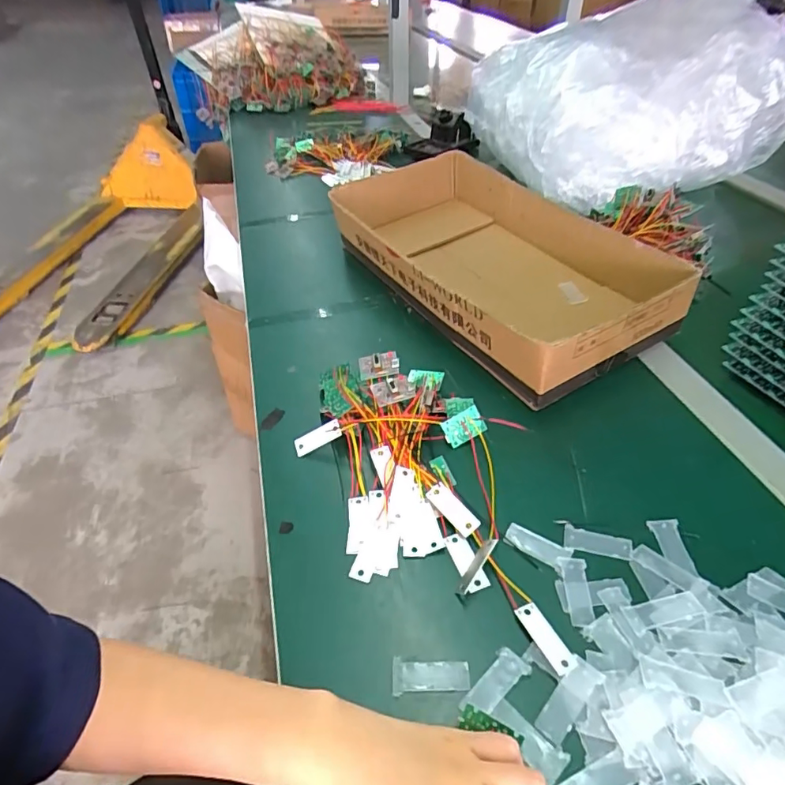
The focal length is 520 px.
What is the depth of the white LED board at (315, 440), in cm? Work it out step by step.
Edges: (295, 450), (340, 425)
True size ~ 4.6 cm
Apparent size = sqrt((340 - 295)**2 + (450 - 425)**2) = 51 px
Depth = focal length * true size / apparent size = 520 * 4.6 / 51 = 46.9 cm
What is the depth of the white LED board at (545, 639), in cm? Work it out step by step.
Edges: (524, 605), (570, 671)
True size ~ 5.2 cm
Apparent size = sqrt((570 - 524)**2 + (671 - 605)**2) = 80 px
Depth = focal length * true size / apparent size = 520 * 5.2 / 80 = 33.8 cm
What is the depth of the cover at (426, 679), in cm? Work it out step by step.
Edges: (392, 676), (469, 676)
True size ~ 4.9 cm
Apparent size = 469 - 392 = 77 px
Depth = focal length * true size / apparent size = 520 * 4.9 / 77 = 33.1 cm
